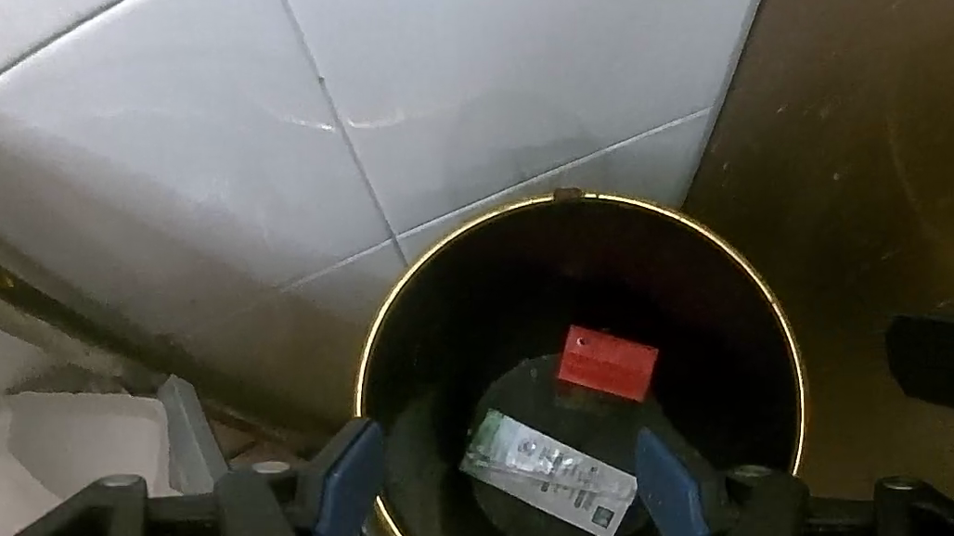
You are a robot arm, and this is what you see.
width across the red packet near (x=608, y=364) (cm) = 4.1
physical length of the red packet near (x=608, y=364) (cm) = 6.5
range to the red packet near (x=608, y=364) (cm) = 46.8
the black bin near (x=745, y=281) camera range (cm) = 36.1
